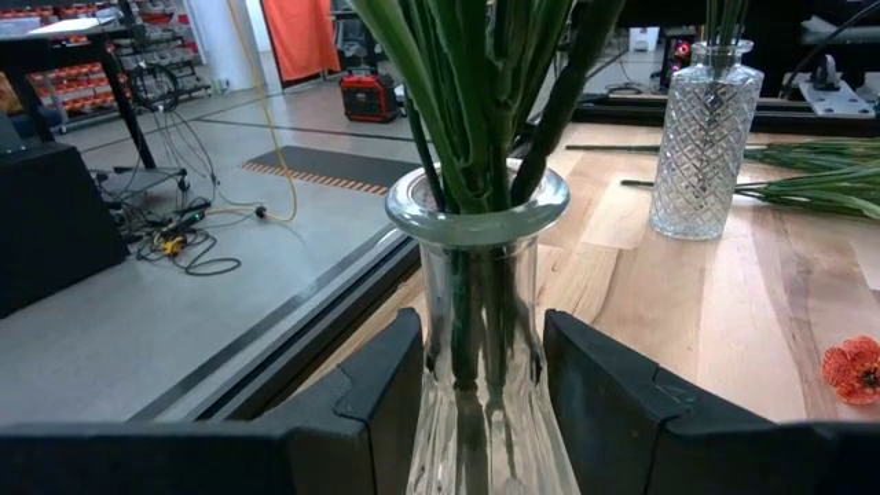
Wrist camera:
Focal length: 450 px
Question for the scene: gripper goes 7.3 in ahead in its facing direction — is the small orange blossom seen at 851,370 still beyond it? no
Up or down from the gripper's aim in the wrist cam: how far to the small orange blossom seen at 851,370? Tell me briefly. Looks like 2.7 in down.
lateral delta fingertips to the small orange blossom seen at 851,370
Tell me briefly. Should be 7.2 in to the right.
in gripper frame, up/down to the white-flower vase seen at 479,261? Tell me briefly. Estimate: 1.0 in up.
how far away is the white-flower vase seen at 479,261 from the camera in this shot
Tell me briefly. Maybe 3.3 in.
